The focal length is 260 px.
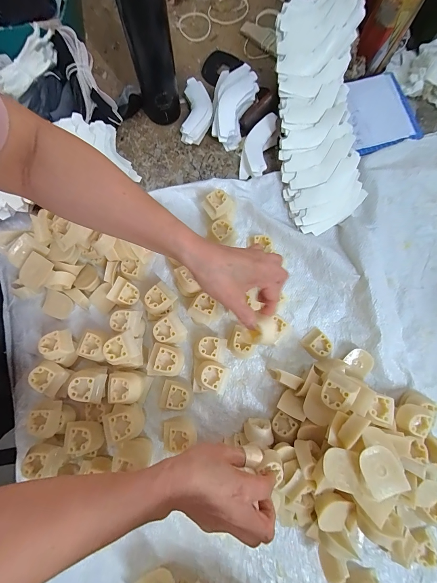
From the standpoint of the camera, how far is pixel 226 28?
1.749 feet

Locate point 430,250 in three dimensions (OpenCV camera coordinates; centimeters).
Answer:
(36.6, -7.1, 44.7)

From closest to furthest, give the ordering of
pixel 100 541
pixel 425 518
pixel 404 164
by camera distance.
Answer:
pixel 100 541, pixel 425 518, pixel 404 164

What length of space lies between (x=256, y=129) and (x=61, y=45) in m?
0.348

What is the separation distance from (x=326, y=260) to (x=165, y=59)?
0.411 m

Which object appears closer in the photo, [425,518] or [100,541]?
[100,541]

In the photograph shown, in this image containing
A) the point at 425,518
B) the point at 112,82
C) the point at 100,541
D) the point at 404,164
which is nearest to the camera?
the point at 100,541

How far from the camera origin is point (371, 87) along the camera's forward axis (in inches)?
19.46

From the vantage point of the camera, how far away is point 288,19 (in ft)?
1.338

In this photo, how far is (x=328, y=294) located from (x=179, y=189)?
0.307 metres

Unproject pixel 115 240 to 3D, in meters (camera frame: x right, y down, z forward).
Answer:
(-0.146, -0.072, 0.366)

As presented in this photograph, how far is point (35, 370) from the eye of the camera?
34.8 cm

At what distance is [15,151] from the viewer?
0.772ft

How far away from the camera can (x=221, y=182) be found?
44.6 centimetres

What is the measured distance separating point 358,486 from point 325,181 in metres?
0.422

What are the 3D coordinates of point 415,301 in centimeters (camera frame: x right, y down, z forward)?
(32.5, 1.6, 42.6)

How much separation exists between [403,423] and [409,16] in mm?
641

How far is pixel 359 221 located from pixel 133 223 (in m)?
0.369

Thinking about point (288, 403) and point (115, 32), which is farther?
point (115, 32)

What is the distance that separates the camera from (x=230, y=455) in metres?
0.283

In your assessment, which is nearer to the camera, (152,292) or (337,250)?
(152,292)

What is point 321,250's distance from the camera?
1.372ft

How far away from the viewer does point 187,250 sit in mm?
254
